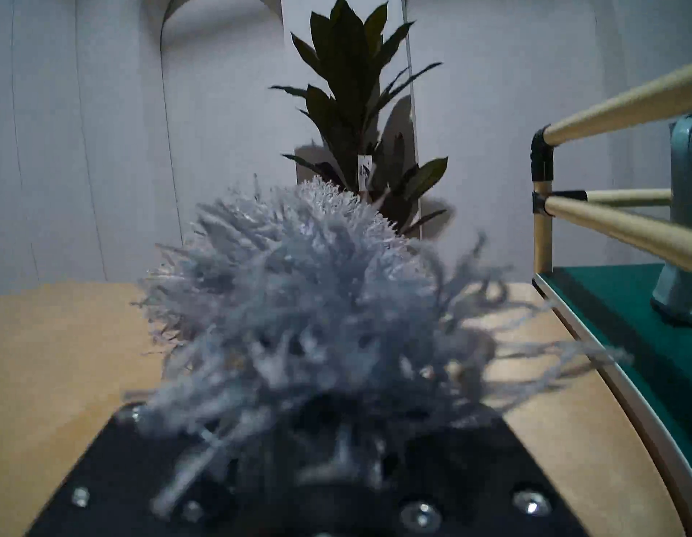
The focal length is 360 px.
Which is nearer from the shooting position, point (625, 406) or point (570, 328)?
point (625, 406)

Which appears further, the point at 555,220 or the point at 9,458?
the point at 555,220

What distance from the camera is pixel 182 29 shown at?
160.5cm

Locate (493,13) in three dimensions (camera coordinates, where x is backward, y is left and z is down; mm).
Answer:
(-1311, -625, -1039)

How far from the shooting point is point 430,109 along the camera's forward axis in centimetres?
146.6

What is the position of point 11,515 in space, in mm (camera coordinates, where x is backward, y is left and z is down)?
(-166, 217, 169)

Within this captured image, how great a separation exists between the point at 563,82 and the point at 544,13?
0.978 feet

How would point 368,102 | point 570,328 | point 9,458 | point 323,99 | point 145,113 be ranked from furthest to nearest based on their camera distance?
point 145,113 → point 368,102 → point 323,99 → point 570,328 → point 9,458

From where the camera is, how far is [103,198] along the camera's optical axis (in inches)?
67.24

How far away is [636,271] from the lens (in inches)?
19.84

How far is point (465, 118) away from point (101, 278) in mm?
2052

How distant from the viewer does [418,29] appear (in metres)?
1.395

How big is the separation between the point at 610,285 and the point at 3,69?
218.2cm

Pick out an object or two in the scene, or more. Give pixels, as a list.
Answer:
- duster (300, 301)

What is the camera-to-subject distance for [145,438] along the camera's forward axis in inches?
2.78

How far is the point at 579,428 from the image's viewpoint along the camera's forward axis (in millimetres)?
245

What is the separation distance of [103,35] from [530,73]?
204.2cm

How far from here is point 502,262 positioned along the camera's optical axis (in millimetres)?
1538
